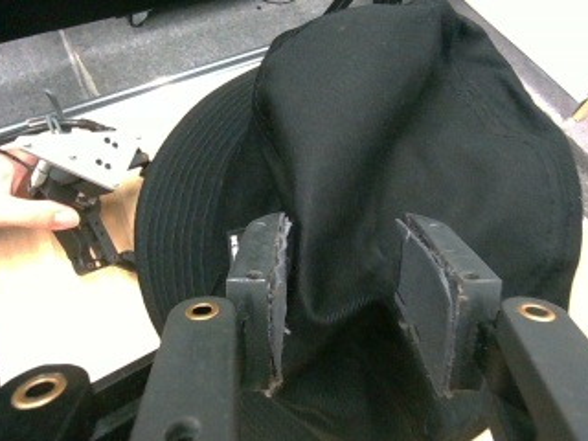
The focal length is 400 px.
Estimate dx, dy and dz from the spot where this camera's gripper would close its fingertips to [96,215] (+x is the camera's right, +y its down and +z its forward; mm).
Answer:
(-186, -10, 244)

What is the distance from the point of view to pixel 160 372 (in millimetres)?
56

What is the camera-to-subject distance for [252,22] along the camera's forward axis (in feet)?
5.151

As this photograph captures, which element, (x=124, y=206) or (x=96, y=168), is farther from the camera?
(x=124, y=206)

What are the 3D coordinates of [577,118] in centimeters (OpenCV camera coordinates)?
(99.8, -35.9, 135.4)

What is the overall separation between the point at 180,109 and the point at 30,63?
1.242 m

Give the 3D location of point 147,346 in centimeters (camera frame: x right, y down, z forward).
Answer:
(-13.4, 11.6, 37.1)

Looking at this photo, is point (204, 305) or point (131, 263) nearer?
point (204, 305)

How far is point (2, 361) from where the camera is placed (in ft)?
1.191

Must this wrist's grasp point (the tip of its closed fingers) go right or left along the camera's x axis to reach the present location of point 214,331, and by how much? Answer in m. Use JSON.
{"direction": "left", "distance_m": 0.026}

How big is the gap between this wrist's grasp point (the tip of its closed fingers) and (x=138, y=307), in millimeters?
329

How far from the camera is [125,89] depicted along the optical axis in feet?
4.493

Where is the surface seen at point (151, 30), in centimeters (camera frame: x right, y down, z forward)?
(-53.4, -71.6, 151.6)

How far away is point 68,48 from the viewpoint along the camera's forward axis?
1443mm

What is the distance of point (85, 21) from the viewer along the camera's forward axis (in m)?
1.321

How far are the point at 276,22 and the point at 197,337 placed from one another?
171.6 centimetres

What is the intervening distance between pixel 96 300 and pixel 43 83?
1281mm

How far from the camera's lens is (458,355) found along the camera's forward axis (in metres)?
0.075

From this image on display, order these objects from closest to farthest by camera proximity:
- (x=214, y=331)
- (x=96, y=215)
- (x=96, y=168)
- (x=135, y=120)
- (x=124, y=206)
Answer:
1. (x=214, y=331)
2. (x=96, y=168)
3. (x=96, y=215)
4. (x=124, y=206)
5. (x=135, y=120)

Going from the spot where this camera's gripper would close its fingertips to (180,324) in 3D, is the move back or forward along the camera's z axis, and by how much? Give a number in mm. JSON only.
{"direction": "back", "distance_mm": 46}

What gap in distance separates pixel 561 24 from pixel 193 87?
1.317 m

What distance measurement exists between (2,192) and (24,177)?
0.063ft

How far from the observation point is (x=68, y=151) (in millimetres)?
297

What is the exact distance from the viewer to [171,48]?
1.477 m

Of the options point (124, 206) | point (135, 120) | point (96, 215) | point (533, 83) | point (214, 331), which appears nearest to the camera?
point (214, 331)

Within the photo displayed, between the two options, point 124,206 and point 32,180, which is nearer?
point 32,180

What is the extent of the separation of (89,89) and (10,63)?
300mm
